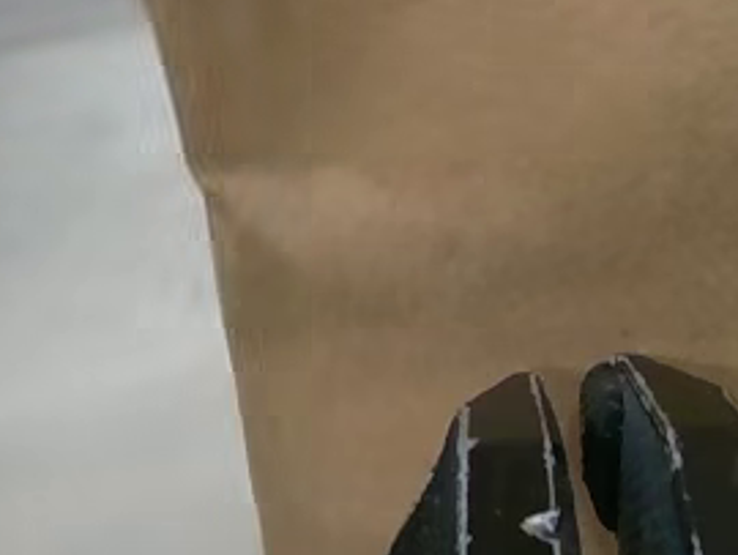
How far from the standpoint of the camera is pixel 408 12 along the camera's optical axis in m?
0.11

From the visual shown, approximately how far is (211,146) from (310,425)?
3.6 centimetres

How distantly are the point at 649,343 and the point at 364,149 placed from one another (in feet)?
0.13

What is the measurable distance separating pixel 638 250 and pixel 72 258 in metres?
0.15

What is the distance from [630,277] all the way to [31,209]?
0.17 m

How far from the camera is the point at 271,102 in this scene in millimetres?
123

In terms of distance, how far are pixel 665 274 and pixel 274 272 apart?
0.165 ft

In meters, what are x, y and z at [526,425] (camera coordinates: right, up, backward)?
(0.012, -0.011, -0.078)

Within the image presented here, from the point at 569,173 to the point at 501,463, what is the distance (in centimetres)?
3.4

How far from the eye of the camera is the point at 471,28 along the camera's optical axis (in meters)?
0.10

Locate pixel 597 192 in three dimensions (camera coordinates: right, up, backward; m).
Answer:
(0.021, 0.008, -0.096)

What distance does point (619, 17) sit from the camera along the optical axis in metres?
0.09

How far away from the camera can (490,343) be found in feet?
0.35

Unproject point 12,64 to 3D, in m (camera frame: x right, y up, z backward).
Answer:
(-0.086, 0.052, -0.270)

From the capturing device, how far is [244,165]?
0.14m

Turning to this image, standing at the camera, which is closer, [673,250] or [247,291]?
[673,250]

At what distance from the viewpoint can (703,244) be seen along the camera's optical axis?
0.09 m

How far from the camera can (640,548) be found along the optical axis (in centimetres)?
7.4

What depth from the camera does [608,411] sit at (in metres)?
0.09
